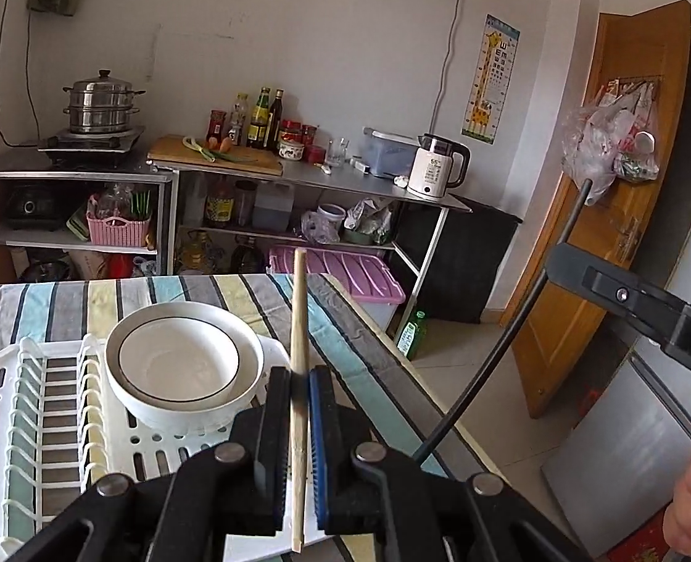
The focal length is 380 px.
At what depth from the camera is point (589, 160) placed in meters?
1.23

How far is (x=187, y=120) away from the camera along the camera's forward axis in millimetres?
1370

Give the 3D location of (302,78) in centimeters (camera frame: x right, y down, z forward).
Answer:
(-16.3, -85.8, 143.9)

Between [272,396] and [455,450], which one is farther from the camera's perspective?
[455,450]

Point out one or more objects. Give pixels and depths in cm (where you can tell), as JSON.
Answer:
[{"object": "white dish rack", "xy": [20, 448], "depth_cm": 22.8}, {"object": "pale wooden chopstick", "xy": [300, 312]}, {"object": "steamer pot", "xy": [103, 111], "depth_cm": 98.2}, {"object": "kettle", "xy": [439, 170], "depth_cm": 134.5}]

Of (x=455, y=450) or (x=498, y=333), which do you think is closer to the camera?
(x=455, y=450)

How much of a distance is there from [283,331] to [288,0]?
1436mm

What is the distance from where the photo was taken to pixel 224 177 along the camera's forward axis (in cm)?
138.9

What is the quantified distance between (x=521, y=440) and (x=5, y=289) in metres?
1.77

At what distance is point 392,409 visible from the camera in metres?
0.45

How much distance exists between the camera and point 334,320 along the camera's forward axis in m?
0.58

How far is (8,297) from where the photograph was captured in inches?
15.21

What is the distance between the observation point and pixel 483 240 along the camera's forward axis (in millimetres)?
1927

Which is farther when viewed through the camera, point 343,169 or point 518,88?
point 518,88

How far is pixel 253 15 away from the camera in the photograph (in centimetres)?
124.4

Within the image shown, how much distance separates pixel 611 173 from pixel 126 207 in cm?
181.3

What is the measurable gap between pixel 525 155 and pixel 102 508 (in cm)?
226.2

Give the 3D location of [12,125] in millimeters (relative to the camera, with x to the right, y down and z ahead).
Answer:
(-1228, -600, 922)
